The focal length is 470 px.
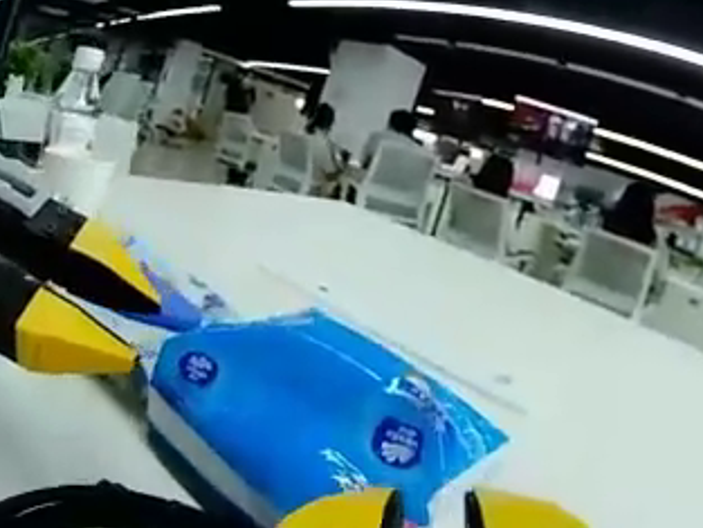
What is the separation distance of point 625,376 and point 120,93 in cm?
293.4

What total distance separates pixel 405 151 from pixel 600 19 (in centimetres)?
227.4

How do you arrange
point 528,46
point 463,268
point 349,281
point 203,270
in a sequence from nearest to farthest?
1. point 203,270
2. point 349,281
3. point 463,268
4. point 528,46

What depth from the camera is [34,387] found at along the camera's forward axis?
205 mm

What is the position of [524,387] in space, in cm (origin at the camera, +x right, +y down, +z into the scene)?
(14.7, 10.6, 38.2)

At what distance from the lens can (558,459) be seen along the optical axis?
27.3 centimetres

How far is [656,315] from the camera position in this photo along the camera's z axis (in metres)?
2.55

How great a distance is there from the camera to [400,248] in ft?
2.84

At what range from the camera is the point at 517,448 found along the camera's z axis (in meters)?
0.28

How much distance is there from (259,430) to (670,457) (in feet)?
1.08

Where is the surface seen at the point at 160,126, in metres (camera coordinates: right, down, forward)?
(-2.135, -1.497, 4.842)

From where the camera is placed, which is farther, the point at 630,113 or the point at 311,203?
the point at 630,113

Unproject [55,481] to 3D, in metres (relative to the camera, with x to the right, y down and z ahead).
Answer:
(-0.125, 0.085, 0.154)

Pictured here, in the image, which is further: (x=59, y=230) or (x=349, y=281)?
(x=349, y=281)

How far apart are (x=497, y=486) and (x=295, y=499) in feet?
0.45

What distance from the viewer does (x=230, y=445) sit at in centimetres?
16.6

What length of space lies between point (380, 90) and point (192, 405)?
5024 mm

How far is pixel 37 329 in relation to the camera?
0.505 feet

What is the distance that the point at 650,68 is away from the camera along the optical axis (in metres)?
3.69

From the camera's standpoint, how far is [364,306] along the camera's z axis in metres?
0.48

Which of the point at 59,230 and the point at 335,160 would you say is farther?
the point at 335,160

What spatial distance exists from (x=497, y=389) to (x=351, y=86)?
4.91 m

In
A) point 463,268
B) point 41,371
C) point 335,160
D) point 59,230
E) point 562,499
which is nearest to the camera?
point 41,371
